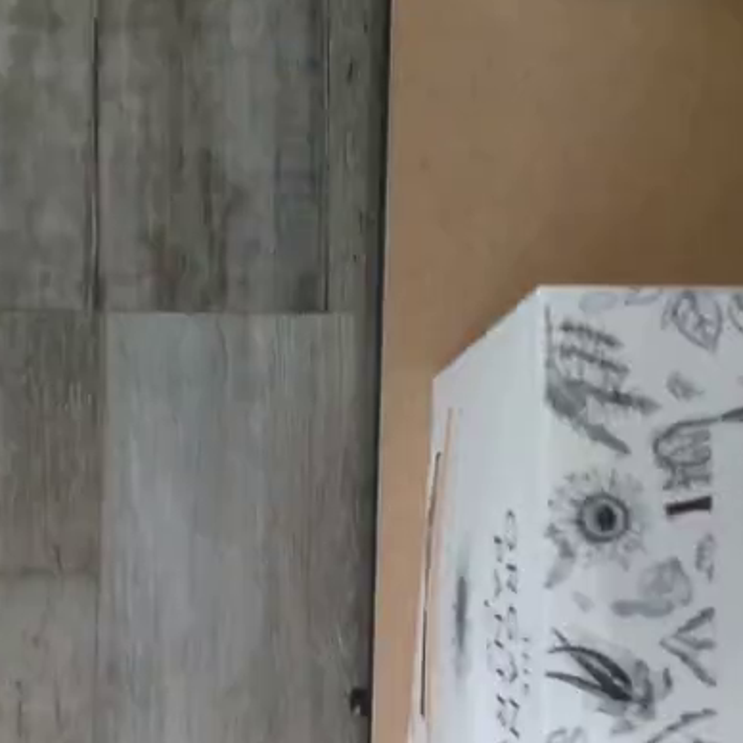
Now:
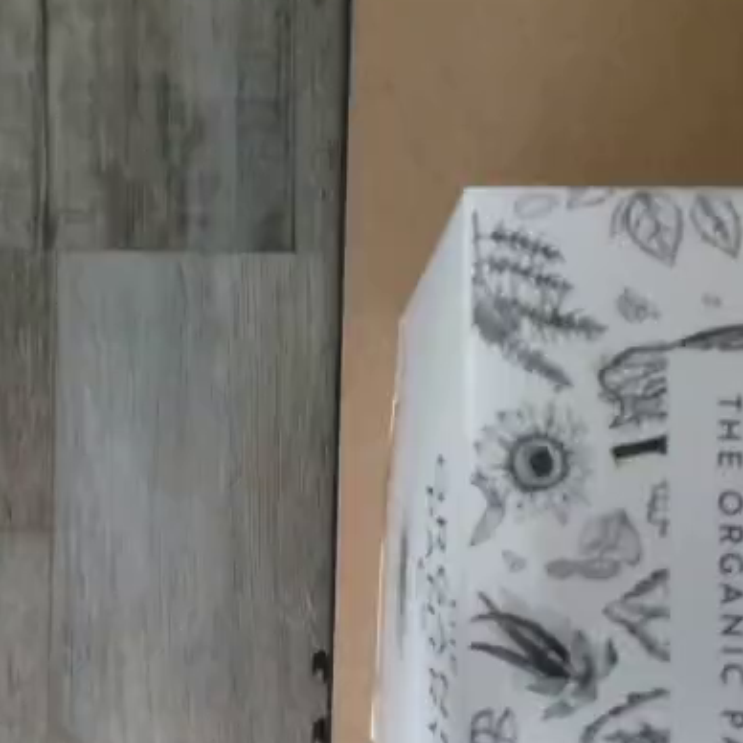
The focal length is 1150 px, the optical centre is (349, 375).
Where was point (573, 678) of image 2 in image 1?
[635, 701]
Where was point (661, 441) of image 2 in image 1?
[707, 500]
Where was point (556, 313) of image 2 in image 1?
[616, 392]
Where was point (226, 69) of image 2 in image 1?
[264, 144]
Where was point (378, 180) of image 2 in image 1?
[413, 251]
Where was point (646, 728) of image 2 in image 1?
[697, 742]
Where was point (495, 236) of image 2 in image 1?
[564, 327]
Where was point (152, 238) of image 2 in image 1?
[195, 299]
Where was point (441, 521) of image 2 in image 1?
[511, 567]
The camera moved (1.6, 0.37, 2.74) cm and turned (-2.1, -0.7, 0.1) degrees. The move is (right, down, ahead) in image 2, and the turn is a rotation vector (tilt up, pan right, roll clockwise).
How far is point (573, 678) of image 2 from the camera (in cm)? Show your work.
Same point in image 1: (635, 701)
Lens distortion: small
With the camera's turn undone = (635, 701) rotated by (2.1, 0.7, -0.1) degrees = (648, 656)
Shift in x = 648 - 573 = 75 px
Pixels from centre = 648 - 349 = 299 px
Depth = (focal length * move right - pixels from centre * move ahead) / shift = (1150 * 1.6 - 299 * 2.74) / 75 = (1840 - 819.26) / 75 = 1020.74 / 75 = 13.6 cm
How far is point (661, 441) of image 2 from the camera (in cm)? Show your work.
Same point in image 1: (707, 500)
Lens distortion: small
With the camera's turn undone = (707, 500) rotated by (2.1, 0.7, -0.1) degrees = (721, 457)
Shift in x = 721 - 661 = 60 px
Pixels from centre = 721 - 349 = 372 px
Depth = (focal length * move right - pixels from centre * move ahead) / shift = (1150 * 1.6 - 372 * 2.74) / 60 = (1840 - 1019.28) / 60 = 820.72 / 60 = 13.7 cm
